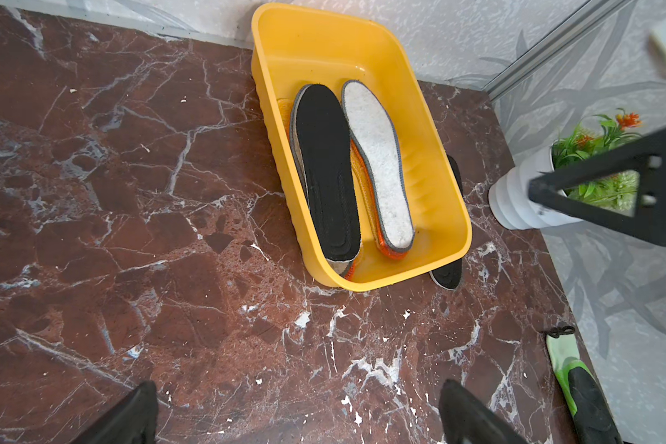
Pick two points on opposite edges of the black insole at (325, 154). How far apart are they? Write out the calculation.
Physical size ≈ 23.3 cm
Endpoints: (310, 85), (349, 260)
Apparent size = sqrt((349 - 310)^2 + (260 - 85)^2) = 179 px
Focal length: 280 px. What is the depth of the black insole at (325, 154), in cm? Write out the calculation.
Distance = focal length * physical size / apparent size = 280 * 23.3 / 179 = 36.4 cm
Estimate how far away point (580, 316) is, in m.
0.58
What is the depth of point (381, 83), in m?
0.47
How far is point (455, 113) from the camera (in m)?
0.58
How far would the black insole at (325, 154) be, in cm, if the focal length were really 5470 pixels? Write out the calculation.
Distance = focal length * physical size / apparent size = 5470 * 23.3 / 179 = 712.0 cm
